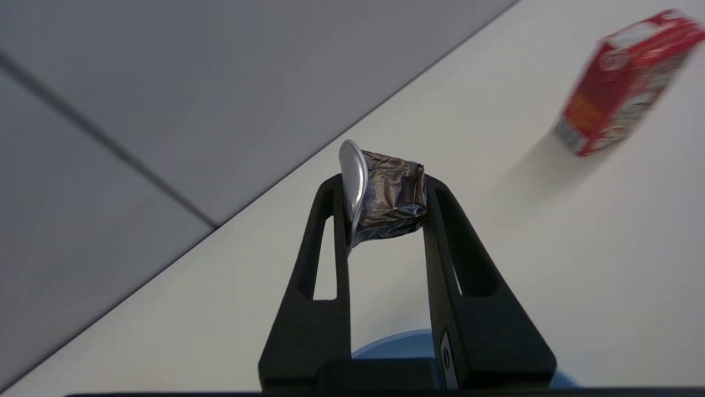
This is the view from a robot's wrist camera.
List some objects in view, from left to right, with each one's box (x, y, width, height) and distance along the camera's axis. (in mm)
- blue plate: [352, 329, 227, 60]; 209 mm
- red carton box: [553, 9, 152, 147]; 205 mm

